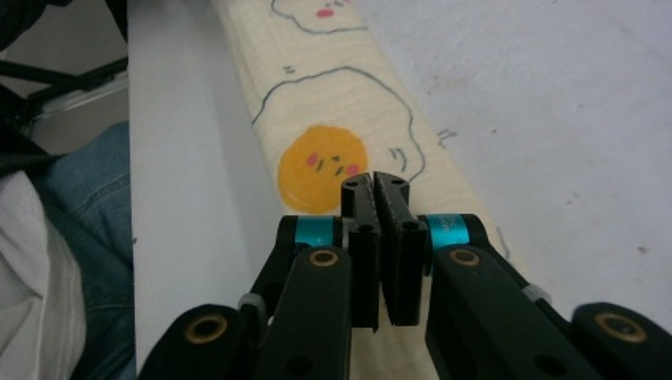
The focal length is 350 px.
Prompt: Between the cloth at (333, 95) and pixel (92, 246), which is further from where the shot was taken?
Response: pixel (92, 246)

Prompt: Between pixel (493, 43) and pixel (455, 244), which is further from where the shot was taken?
Response: pixel (493, 43)

Prompt: Between pixel (442, 201) and pixel (232, 157), which is further from where the shot was taken?
Response: pixel (232, 157)

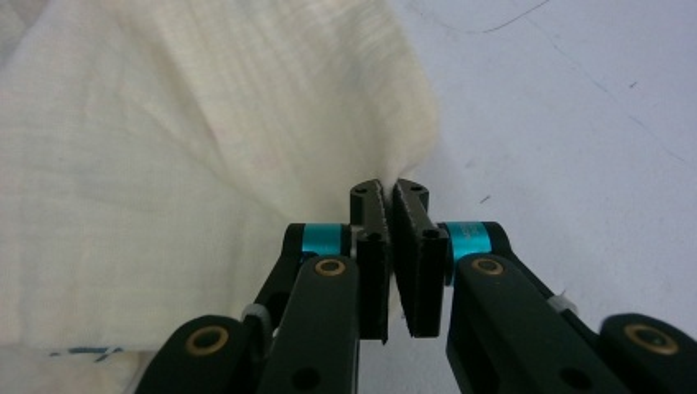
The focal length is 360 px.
Prompt: Between the cream weave at (206, 146) and pixel (500, 242), which is further from where the shot was taken?
Response: cream weave at (206, 146)

Prompt: Between pixel (244, 105) and pixel (405, 206), which is further from where the shot was taken?
Response: pixel (244, 105)

Prompt: Between pixel (130, 63) and pixel (71, 251), which is further from where the shot was taken?
Response: pixel (130, 63)

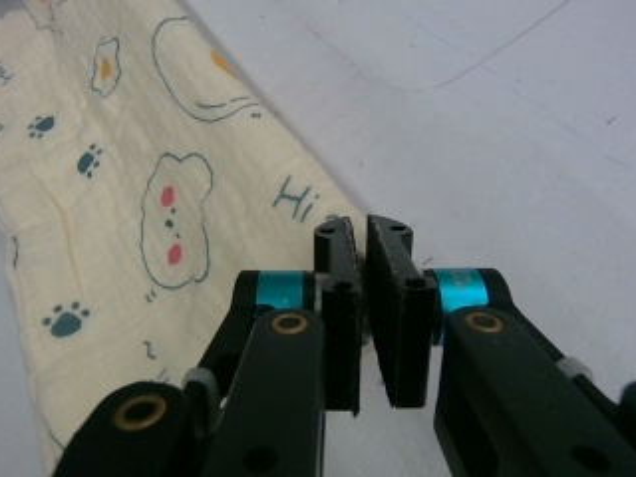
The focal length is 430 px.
Prompt: Between the cloth at (112, 199) and pixel (146, 374), which is further from where the shot was taken?
Response: cloth at (112, 199)

Prompt: Between pixel (408, 211) and pixel (358, 26), which is further from where the shot was taken?
Response: pixel (358, 26)

Prompt: Between pixel (609, 295) and pixel (565, 366), which is further from where the shot was taken?
Response: pixel (609, 295)

